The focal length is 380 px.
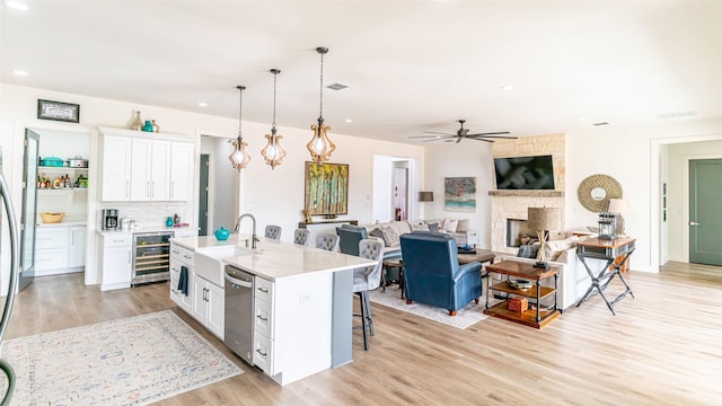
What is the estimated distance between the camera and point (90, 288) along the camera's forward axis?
567 centimetres

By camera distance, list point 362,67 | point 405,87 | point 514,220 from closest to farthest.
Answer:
point 362,67 < point 405,87 < point 514,220

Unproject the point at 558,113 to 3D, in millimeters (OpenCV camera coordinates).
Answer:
(3350, -1518, 6391)

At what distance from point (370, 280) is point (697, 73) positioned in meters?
4.44

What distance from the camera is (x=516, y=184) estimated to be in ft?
30.0

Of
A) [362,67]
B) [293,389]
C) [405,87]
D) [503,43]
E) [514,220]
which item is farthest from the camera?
[514,220]

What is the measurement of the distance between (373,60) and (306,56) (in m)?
0.71

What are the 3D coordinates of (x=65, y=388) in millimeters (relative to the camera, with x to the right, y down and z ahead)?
(-2278, 1433, 2916)

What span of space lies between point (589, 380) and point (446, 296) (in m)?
1.78

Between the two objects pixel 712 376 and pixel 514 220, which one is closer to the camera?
pixel 712 376

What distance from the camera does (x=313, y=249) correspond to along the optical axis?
14.0 feet

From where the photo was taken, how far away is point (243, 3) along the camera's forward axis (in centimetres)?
287

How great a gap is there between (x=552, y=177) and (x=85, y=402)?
8.83 meters

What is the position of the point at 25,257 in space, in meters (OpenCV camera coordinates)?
(-4.98, 0.81, 5.61)

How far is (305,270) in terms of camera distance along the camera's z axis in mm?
3184

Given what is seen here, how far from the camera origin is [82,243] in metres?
6.77

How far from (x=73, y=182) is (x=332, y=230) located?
495cm

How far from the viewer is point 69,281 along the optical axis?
19.9 feet

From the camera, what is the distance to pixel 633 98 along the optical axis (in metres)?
5.40

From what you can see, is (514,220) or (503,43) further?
(514,220)

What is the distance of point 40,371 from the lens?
10.4 feet

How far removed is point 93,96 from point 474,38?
5.57 m

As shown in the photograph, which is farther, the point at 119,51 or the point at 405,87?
the point at 405,87
